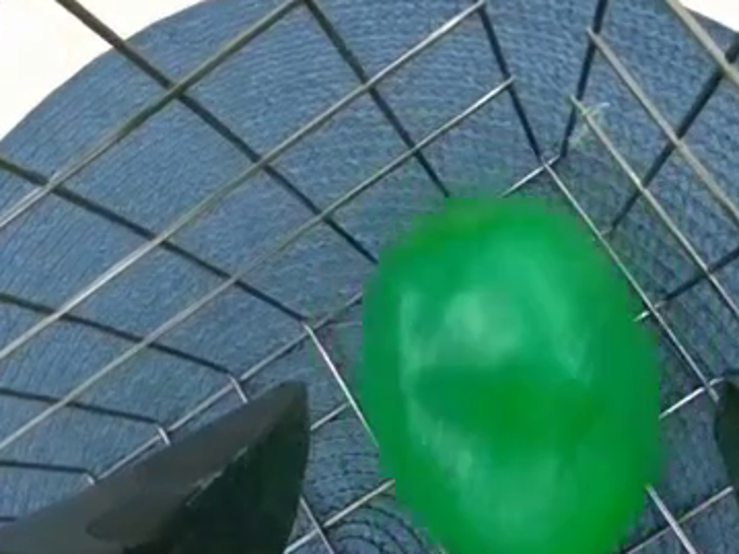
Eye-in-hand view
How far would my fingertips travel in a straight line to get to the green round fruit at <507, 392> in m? 0.008 m
